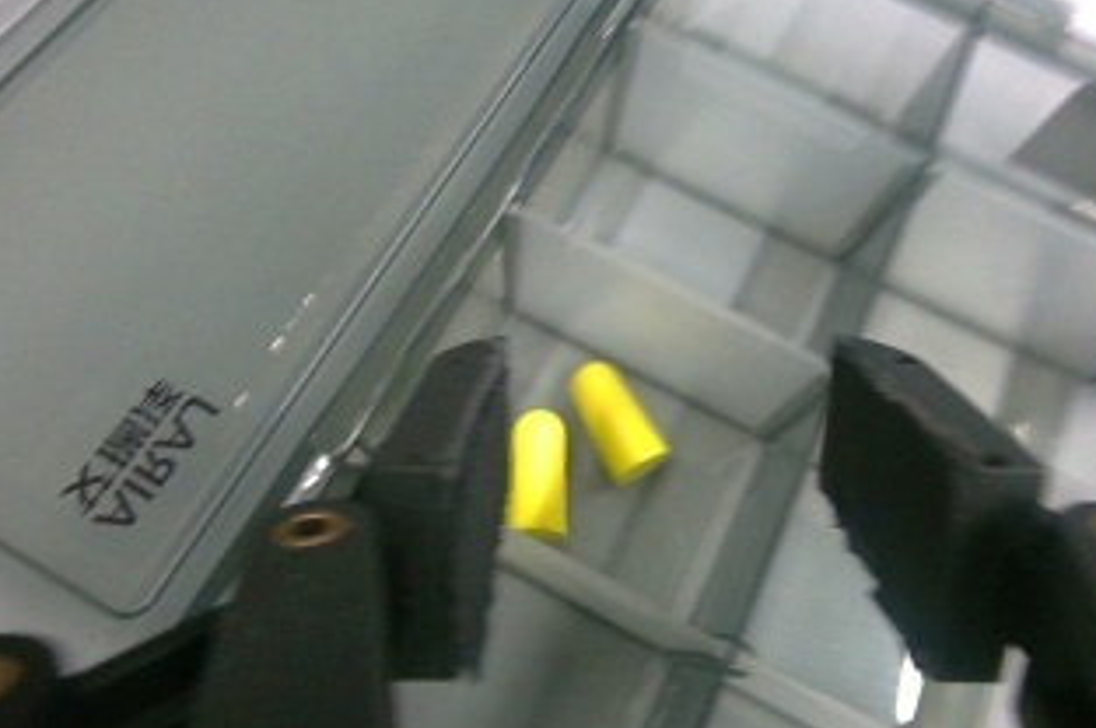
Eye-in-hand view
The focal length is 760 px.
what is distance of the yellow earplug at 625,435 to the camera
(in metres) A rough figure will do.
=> roughly 0.15 m
